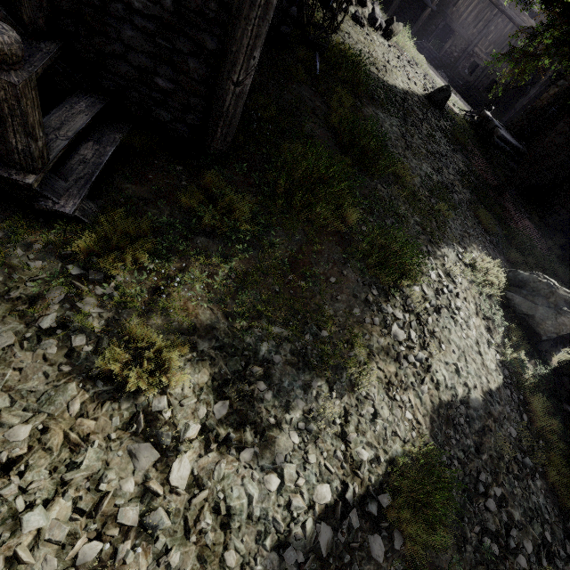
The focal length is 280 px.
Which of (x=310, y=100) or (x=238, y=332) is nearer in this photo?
(x=238, y=332)

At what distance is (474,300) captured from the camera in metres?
6.84

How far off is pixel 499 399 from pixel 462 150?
12.2m

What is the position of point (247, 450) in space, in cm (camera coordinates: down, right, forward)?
(186, -43, 321)

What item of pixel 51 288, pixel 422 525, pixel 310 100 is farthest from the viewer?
pixel 310 100

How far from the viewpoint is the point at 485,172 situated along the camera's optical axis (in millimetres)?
13578

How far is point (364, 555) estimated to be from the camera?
3242 millimetres

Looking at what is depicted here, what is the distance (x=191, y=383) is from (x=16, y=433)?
4.81 ft

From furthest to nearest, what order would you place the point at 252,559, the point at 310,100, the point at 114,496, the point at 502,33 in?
1. the point at 502,33
2. the point at 310,100
3. the point at 252,559
4. the point at 114,496

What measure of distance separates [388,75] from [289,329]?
1351 cm

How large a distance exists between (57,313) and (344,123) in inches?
287

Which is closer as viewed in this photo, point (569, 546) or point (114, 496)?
point (114, 496)

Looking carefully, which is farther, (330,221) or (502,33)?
(502,33)

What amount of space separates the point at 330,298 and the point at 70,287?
3.50 metres

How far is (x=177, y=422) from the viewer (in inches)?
121

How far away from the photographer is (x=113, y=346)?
2.99 metres

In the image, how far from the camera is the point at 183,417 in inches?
123

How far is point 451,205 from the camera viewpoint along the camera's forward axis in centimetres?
891

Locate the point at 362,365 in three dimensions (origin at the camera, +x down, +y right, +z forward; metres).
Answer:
(1.25, 1.20, 4.43)

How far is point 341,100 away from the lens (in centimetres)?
818

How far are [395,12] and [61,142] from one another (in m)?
31.4

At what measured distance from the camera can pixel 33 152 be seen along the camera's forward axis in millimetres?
2949

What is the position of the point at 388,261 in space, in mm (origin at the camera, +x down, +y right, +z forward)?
(-442, 1943, 5336)
